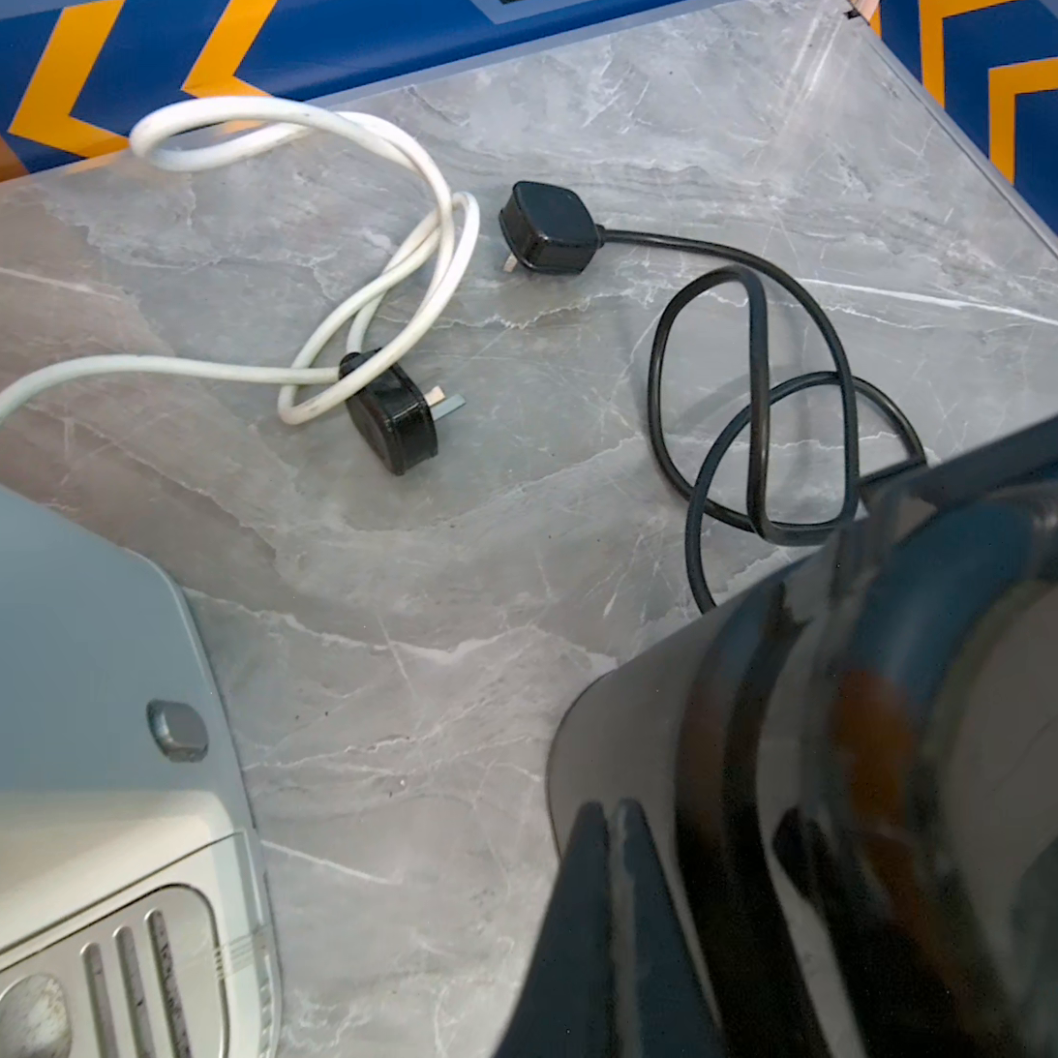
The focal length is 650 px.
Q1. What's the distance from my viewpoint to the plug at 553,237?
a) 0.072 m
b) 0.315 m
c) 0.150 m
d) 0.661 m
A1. b)

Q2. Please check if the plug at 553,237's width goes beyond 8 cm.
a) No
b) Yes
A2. a)

